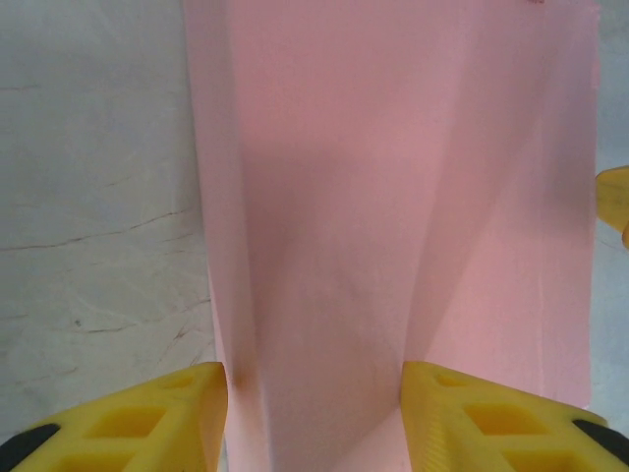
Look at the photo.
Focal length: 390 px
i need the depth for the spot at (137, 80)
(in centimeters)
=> About 9.5 centimeters.
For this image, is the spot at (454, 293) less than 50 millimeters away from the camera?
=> No
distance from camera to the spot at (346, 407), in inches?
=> About 3.3 inches.
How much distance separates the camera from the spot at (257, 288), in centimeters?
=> Approximately 7.5 centimeters.
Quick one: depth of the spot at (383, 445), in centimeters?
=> Looks like 8.8 centimeters.
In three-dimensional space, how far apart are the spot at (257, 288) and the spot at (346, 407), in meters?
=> Approximately 0.033 meters.
